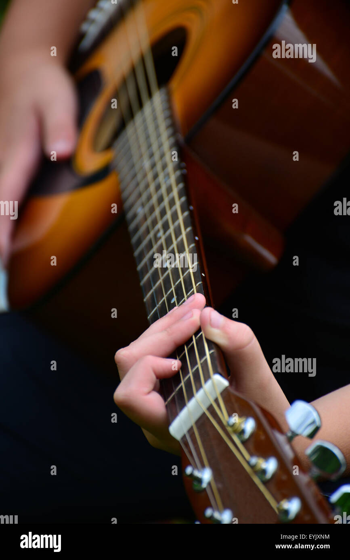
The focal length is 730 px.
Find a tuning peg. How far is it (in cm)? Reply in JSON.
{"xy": [325, 459], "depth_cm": 30.5}
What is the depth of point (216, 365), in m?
0.347
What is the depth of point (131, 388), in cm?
36.4
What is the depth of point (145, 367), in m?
0.364
